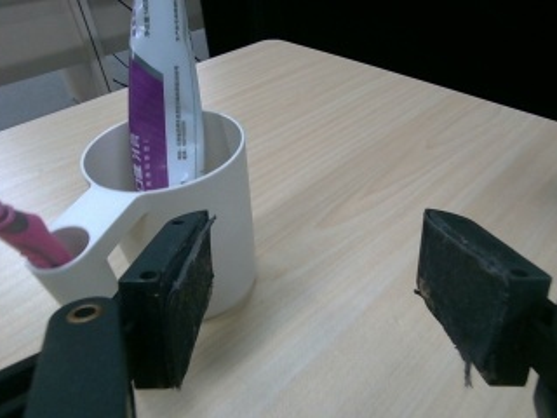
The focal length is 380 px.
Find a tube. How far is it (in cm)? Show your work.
Position in the image: (166, 96)
Endpoints: (129, 95), (199, 92)
Size in the image = sqrt((199 - 129)^2 + (95 - 92)^2) = 70 px
Physical size: about 3.2 cm
Distance = focal length * physical size / size in the image = 380 * 3.2 / 70 = 17.4 cm
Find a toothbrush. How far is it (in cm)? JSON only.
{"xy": [4, 223], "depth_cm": 10.4}
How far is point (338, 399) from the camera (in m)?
0.183
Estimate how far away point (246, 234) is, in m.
0.198
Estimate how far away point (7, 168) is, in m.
0.343
